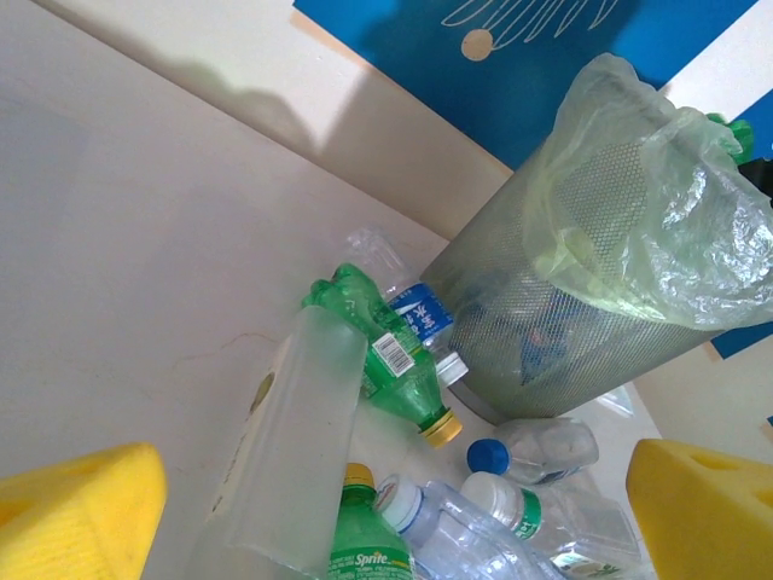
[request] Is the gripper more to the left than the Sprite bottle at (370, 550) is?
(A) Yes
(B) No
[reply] B
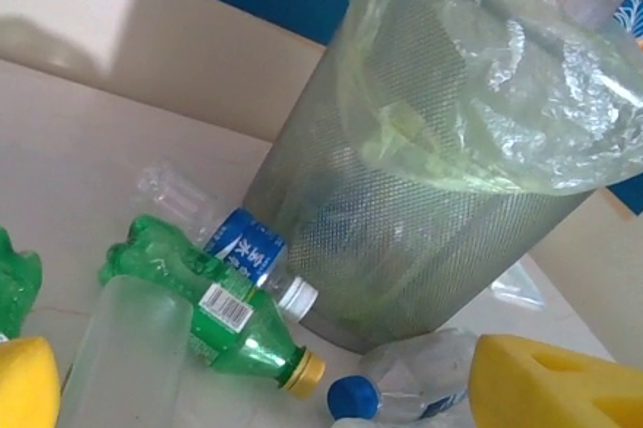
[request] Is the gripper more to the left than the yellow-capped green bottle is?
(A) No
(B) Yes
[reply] A
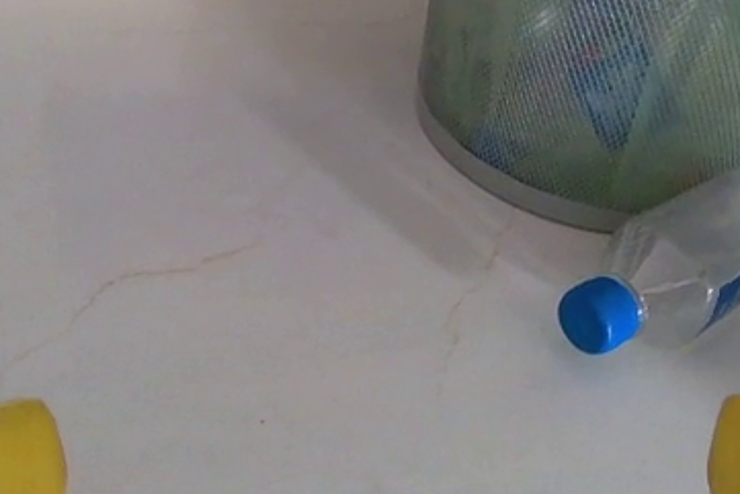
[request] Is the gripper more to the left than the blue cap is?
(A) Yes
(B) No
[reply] A
